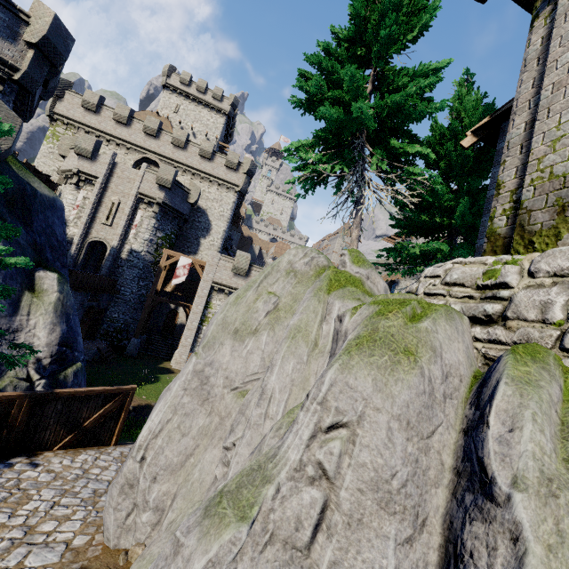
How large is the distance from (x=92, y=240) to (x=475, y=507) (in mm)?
30796

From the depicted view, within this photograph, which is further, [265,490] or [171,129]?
[171,129]

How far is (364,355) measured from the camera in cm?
233

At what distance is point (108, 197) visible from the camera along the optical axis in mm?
26156

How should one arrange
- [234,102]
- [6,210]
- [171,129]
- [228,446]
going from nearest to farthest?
[228,446] → [6,210] → [171,129] → [234,102]

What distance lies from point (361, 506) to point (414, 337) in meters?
1.35

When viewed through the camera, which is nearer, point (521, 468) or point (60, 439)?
point (521, 468)

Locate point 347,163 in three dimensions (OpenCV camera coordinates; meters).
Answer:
(2.03, -3.93, 9.22)

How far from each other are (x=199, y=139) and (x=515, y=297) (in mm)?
50012

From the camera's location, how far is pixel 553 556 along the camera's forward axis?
1.21 m

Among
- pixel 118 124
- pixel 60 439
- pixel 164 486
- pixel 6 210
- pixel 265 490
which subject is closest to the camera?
pixel 265 490

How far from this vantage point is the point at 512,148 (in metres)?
4.30

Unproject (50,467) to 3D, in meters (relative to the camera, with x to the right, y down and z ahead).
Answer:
(-5.64, 4.40, 6.85)

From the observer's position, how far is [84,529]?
4.70m

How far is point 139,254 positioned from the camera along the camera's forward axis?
1053 inches

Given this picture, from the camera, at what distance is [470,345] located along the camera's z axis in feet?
9.66

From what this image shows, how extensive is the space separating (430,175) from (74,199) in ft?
95.5

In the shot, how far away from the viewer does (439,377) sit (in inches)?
90.9

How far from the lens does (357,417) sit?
2.00 metres

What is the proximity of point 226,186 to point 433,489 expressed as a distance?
114 ft

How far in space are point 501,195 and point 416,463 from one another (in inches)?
163

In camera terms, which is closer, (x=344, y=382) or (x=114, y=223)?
(x=344, y=382)

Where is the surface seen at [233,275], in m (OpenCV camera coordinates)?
(-4.74, -0.87, 26.38)
